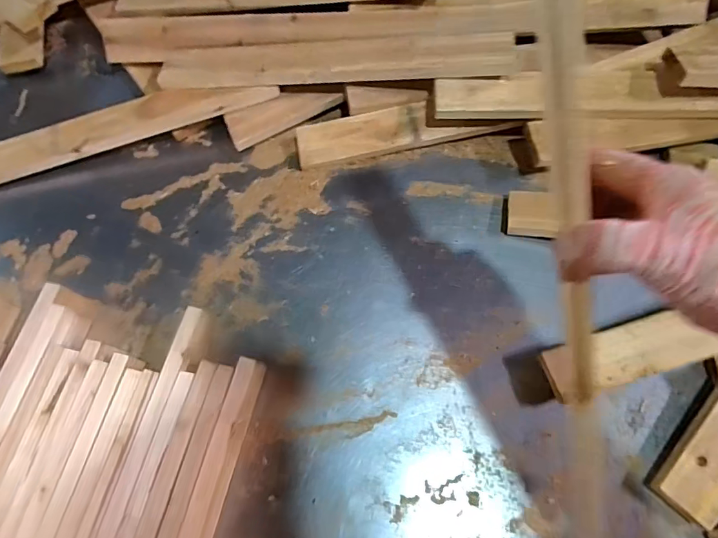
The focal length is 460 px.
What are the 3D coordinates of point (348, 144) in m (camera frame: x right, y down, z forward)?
(-0.016, -0.179, 0.661)

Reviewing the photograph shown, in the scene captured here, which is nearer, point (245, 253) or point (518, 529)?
point (518, 529)

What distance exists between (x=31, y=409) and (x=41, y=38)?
22.90 inches

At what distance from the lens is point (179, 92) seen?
648mm

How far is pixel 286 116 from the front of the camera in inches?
26.38

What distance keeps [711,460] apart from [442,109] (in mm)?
507

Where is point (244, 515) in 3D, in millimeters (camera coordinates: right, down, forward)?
(-124, 267, 494)

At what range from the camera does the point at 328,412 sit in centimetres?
53.3

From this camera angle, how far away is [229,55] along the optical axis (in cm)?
65.7

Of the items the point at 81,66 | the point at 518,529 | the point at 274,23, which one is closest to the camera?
the point at 518,529

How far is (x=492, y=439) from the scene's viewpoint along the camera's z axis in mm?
524

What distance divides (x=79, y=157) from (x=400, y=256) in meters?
0.478

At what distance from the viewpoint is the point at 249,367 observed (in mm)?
499

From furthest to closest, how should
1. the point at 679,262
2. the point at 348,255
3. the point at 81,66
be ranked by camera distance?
1. the point at 81,66
2. the point at 348,255
3. the point at 679,262

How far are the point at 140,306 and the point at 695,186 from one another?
58.5cm

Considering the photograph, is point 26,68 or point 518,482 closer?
point 518,482

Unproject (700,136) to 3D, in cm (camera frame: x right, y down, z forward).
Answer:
(47.3, -18.3, 63.7)

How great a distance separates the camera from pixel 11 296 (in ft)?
1.993

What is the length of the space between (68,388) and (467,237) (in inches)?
20.06

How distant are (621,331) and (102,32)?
837 millimetres

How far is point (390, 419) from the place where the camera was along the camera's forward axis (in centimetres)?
53.0

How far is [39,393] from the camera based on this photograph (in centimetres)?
49.5

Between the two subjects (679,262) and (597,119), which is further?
(597,119)
